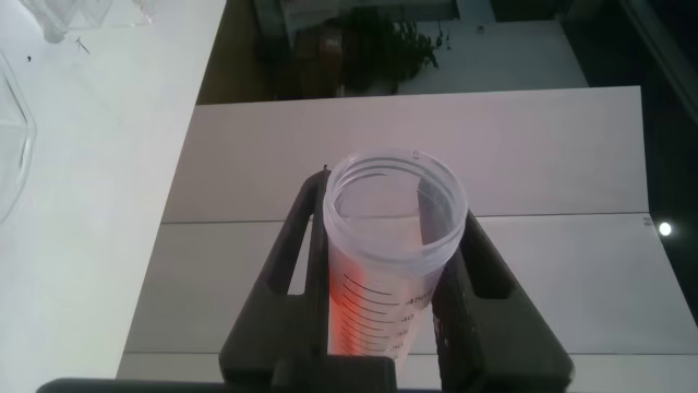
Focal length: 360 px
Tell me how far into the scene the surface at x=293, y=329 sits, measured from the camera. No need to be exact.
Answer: About 7 cm.
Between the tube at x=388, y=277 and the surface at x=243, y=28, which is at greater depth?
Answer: The surface at x=243, y=28 is more distant.
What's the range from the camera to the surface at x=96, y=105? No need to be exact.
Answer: I'd say 27 cm.
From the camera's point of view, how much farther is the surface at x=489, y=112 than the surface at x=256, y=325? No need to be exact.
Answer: Approximately 111 cm.
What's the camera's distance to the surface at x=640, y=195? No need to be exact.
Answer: It's roughly 111 cm from the lens.
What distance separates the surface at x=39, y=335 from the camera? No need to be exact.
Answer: Depth: 22 cm.
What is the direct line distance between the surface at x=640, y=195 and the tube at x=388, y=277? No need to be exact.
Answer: That's roughly 138 cm.
